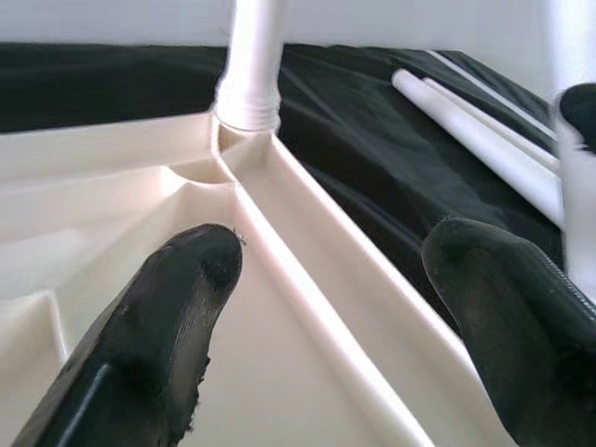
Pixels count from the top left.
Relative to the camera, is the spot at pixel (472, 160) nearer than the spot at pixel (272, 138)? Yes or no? No
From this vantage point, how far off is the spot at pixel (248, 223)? 232 mm
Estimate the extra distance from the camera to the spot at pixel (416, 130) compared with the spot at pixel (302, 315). 233 mm
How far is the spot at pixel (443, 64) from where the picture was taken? 681 mm
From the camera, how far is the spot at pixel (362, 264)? 223 mm
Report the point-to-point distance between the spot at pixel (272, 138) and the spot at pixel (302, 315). 136 mm
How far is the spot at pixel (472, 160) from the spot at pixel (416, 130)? 71 mm
